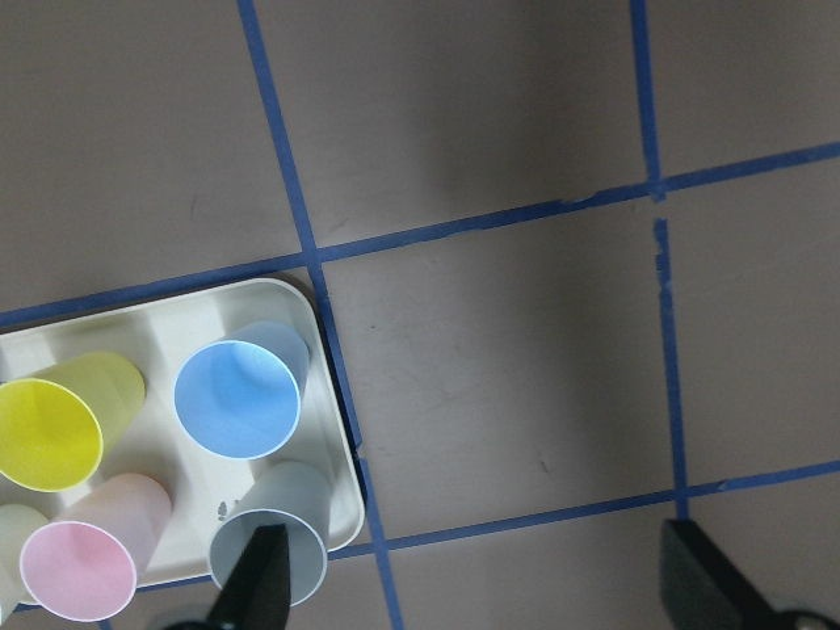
side shift to align with the blue cup ... 14.3 centimetres to the left
the blue cup along-axis offset from the jaw tips ... 26.5 centimetres
